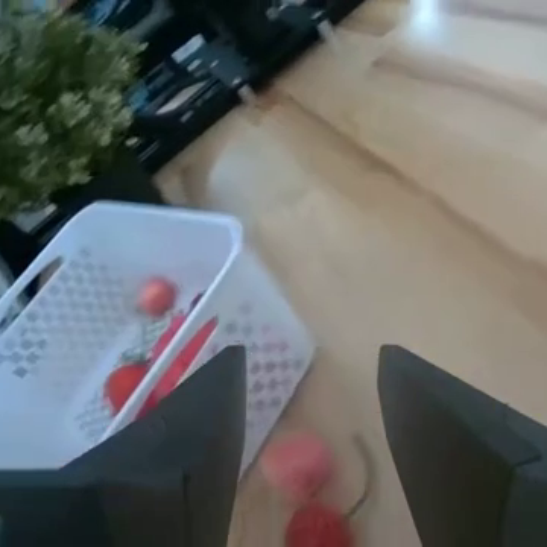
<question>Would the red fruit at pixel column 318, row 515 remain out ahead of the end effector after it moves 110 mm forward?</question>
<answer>No</answer>
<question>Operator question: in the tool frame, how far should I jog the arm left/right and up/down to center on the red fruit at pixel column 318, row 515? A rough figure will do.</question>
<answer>Right by 7 mm, down by 98 mm</answer>
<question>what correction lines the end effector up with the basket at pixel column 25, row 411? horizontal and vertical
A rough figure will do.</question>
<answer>Left by 156 mm, down by 120 mm</answer>
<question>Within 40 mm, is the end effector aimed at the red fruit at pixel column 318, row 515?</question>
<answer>No</answer>
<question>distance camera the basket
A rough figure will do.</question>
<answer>288 mm</answer>
